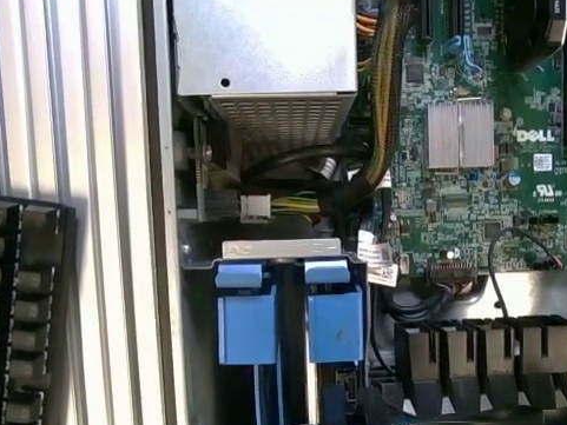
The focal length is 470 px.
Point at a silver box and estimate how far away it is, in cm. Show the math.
Location: (264, 38)
Endpoints: (177, 63), (355, 59)
Span in pixels = √((355 - 177)² + (63 - 59)²) = 178 px
Physical span ≈ 6.2 cm
Depth = focal length × physical span / span in pixels = 470 × 6.2 / 178 = 16.4 cm
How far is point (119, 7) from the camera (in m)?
0.319
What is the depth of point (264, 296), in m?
0.177
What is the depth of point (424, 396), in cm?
24.2
